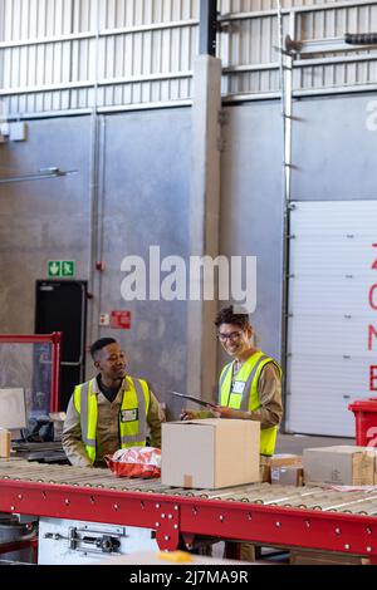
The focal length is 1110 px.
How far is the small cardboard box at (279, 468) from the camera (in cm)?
619.9
